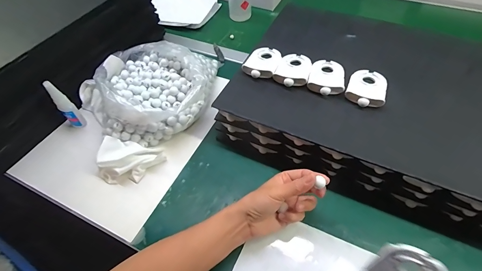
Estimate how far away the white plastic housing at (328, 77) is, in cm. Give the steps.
Edge pixels: (308, 78), (344, 78)
Actual span ≈ 6.3 cm
Span in pixels = 344 - 308 = 36 px
Focal length ≈ 270 px
Depth = focal length * actual span / span in pixels = 270 * 6.3 / 36 = 47.2 cm
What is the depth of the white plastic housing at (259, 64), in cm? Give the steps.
Edge pixels: (269, 48), (253, 77)
Actual span ≈ 6.3 cm
Span in pixels = sqrt((269 - 253)^2 + (77 - 48)^2) = 33 px
Depth = focal length * actual span / span in pixels = 270 * 6.3 / 33 = 51.5 cm
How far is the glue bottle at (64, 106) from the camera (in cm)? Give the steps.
Edge pixels: (45, 80), (82, 127)
Actual span ≈ 11.2 cm
Span in pixels = sqrt((82 - 45)^2 + (127 - 80)^2) = 60 px
Depth = focal length * actual span / span in pixels = 270 * 11.2 / 60 = 50.4 cm
